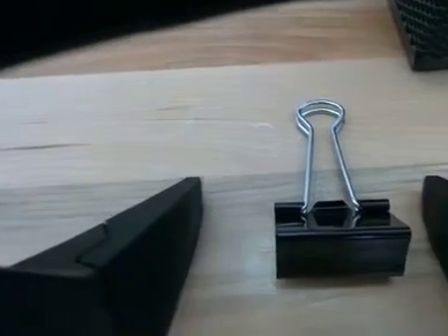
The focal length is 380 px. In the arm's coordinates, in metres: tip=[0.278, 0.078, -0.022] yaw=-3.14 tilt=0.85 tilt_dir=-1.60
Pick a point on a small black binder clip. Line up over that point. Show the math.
Small black binder clip: at (343, 239)
Where the gripper would land: (315, 197)
Offset right in the image: about 0.004 m
Offset up in the image: about -0.016 m
Image right, in the arm's axes = (cos(yaw), sin(yaw)) = (cos(-3.14), sin(-3.14)) = (-1.000, -0.002)
Image up, in the arm's axes = (-sin(yaw), cos(yaw)) = (0.002, -1.000)
Move = offset right * image right + offset up * image up = 0.004 * (-1.000, -0.002) + (-0.016) * (0.002, -1.000) = (-0.004, 0.016) m
Target = tip + move = (0.278, 0.078) + (-0.004, 0.016) = (0.274, 0.094) m
Length of the move = sqrt((-0.004)^2 + 0.016^2) = 0.016 m
Lined up to begin with (within 0.02 m)? 0.016 < 0.02, so yes
